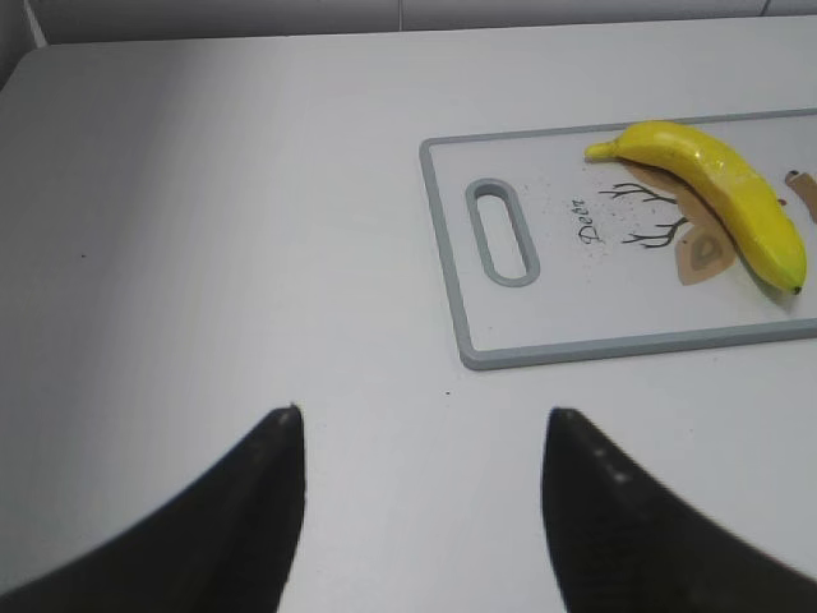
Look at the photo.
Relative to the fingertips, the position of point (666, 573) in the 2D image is lower.
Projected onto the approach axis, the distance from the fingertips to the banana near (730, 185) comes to 34.9 centimeters.
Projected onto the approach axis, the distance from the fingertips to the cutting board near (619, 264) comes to 31.9 centimeters.
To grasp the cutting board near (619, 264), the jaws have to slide right.
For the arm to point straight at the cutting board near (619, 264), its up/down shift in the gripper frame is 6.7 centimeters down.
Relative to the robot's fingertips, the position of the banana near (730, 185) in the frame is higher.
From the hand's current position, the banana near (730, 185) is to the right.
